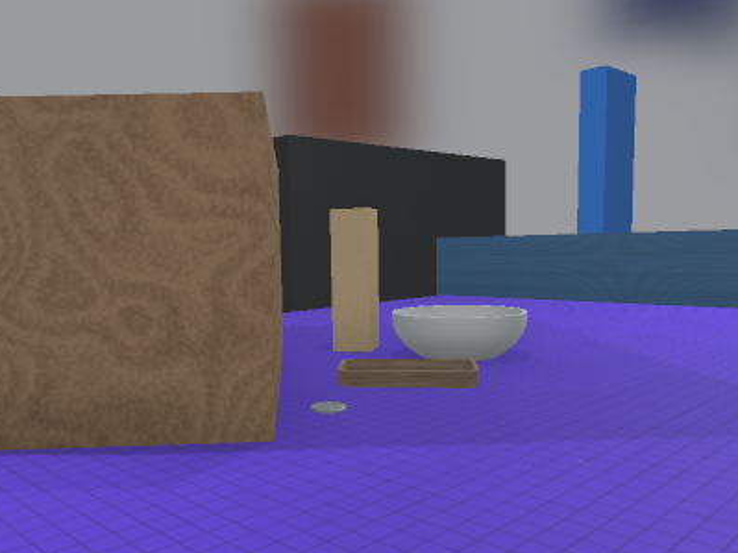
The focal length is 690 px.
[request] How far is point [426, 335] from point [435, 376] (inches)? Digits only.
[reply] 4
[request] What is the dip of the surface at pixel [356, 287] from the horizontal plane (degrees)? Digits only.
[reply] 90
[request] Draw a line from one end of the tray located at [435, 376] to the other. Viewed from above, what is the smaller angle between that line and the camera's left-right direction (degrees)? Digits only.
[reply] 4
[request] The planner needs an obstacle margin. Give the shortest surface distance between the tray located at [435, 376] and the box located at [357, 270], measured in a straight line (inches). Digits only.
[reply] 4
